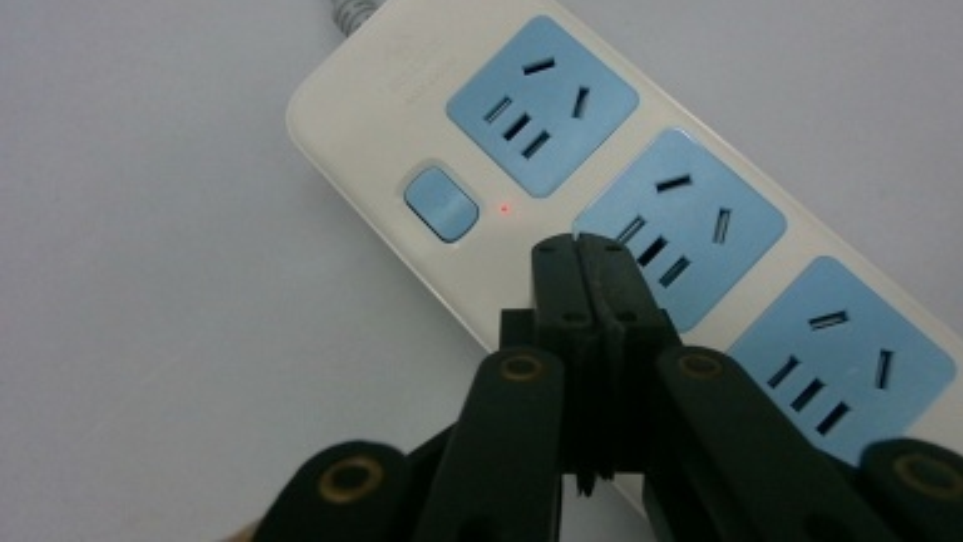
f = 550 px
Input: In terms of the image's left and right, which way does the power strip go to reach the blue switch?
Output: left
Input: Which horizontal direction in the frame leads the small red light to the power strip?
Output: right
